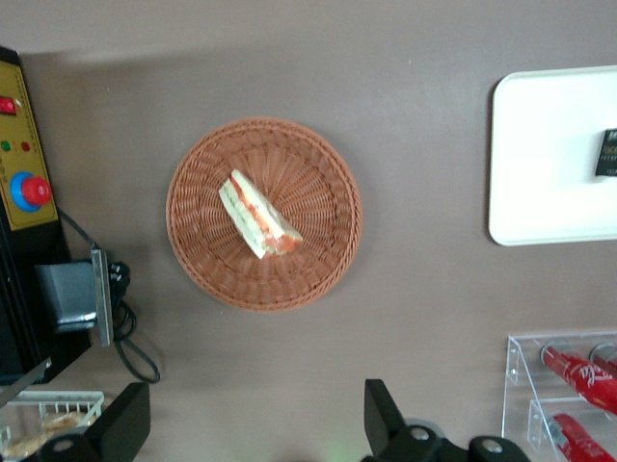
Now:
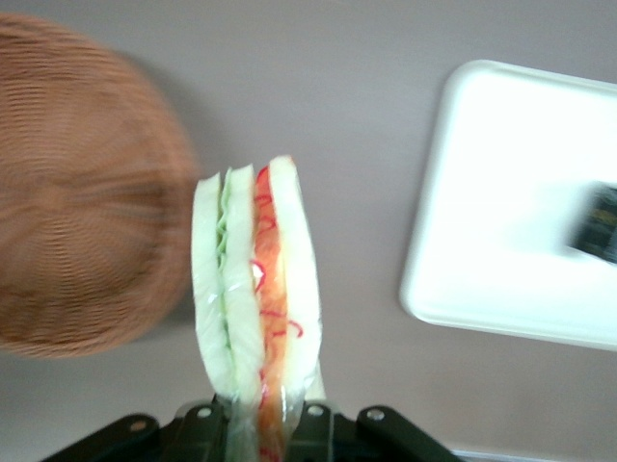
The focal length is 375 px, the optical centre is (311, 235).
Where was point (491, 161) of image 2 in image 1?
[529, 132]
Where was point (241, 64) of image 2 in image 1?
[364, 111]
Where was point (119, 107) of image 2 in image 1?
[304, 152]
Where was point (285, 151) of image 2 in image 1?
[399, 156]
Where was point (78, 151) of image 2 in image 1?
[280, 183]
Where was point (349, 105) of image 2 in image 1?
[433, 119]
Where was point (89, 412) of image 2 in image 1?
[300, 347]
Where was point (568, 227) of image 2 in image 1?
[591, 162]
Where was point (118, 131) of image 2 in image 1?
[302, 166]
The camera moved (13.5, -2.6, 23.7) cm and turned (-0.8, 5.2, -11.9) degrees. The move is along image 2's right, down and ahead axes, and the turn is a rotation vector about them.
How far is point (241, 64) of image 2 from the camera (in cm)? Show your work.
Same point in image 1: (364, 111)
Lens distortion: small
Corrected for the turn = (364, 111) rotated by (0.8, -5.2, 11.9) degrees = (355, 117)
Disparity in x = 355 - 241 = 114 px
Pixels from centre = 355 - 311 = 44 px
Depth = (focal length * move right - pixels from centre * move ahead) / disparity = (375 * 13.5 - 44 * 23.7) / 114 = (5062.5 - 1042.8) / 114 = 4019.7 / 114 = 35.3 cm
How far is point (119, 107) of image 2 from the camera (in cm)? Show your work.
Same point in image 1: (304, 152)
Lens distortion: small
Corrected for the turn = (304, 152) rotated by (0.8, -5.2, 11.9) degrees = (288, 143)
Disparity in x = 288 - 119 = 169 px
Pixels from centre = 288 - 311 = -23 px
Depth = (focal length * move right - pixels from centre * move ahead) / disparity = (375 * 13.5 - (-23) * 23.7) / 169 = (5062.5 - (-545.1)) / 169 = 5607.6 / 169 = 33.2 cm
